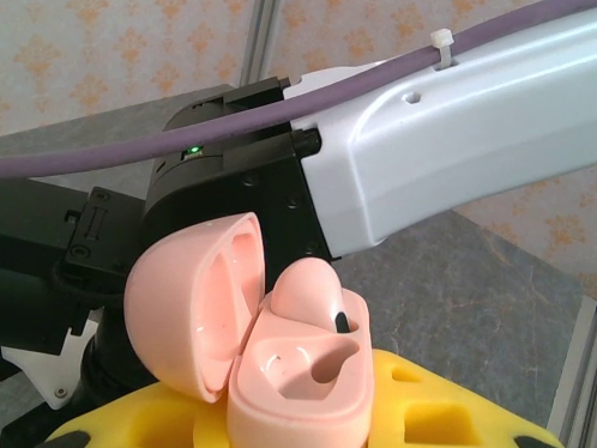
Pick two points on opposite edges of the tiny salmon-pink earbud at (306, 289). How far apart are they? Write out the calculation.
Actual span ≈ 1.2 cm
Edges: (277, 281), (342, 300)
Apparent span = sqrt((342 - 277)^2 + (300 - 281)^2) = 68 px
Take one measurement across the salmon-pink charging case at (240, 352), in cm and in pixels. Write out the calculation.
Actual span ≈ 3.5 cm
Edges: (138, 355), (370, 350)
Apparent span = sqrt((370 - 138)^2 + (355 - 350)^2) = 232 px
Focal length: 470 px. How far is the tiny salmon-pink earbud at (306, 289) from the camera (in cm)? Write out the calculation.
Depth = focal length * actual span / apparent span = 470 * 1.2 / 68 = 8.3 cm
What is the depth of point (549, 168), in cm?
17.2
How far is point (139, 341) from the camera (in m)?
0.06
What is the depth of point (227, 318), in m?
0.07
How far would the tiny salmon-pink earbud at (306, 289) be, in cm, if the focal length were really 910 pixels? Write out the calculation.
Depth = focal length * actual span / apparent span = 910 * 1.2 / 68 = 16.1 cm
